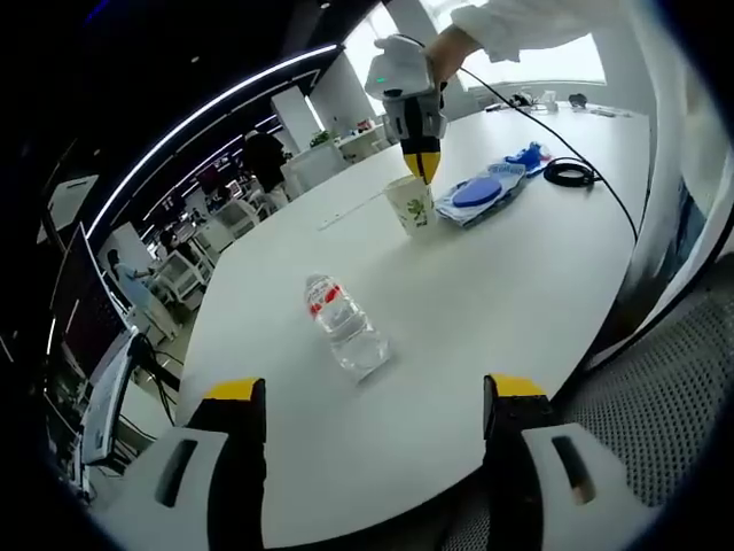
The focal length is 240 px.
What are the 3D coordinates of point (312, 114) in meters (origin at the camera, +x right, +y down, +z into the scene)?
(-1.553, -3.968, 4.982)

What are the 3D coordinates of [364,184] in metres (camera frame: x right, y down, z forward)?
(-0.034, -0.288, 0.751)

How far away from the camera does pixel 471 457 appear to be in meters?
0.129

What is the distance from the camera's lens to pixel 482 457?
12.6 centimetres

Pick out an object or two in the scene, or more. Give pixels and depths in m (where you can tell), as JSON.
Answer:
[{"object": "paper cup", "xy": [413, 204], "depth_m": 0.322}, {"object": "clear water bottle", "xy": [344, 326]}, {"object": "coiled black cable", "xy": [569, 172]}, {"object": "white table", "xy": [482, 287], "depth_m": 0.250}]

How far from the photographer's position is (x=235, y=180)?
9.752ft

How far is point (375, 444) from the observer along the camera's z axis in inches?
6.60

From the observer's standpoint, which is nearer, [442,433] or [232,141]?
[442,433]

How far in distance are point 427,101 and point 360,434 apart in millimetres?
370

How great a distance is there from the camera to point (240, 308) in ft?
1.536

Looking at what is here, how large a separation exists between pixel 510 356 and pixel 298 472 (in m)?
0.224

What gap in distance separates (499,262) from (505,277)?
2.7 cm

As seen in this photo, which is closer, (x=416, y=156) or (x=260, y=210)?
(x=416, y=156)

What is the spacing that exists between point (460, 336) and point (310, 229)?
20.52 inches

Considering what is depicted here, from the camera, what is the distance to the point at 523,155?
0.403 metres

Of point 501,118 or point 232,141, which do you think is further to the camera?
point 232,141

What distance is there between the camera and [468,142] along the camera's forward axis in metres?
0.708

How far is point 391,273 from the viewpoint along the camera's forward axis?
33.9 cm
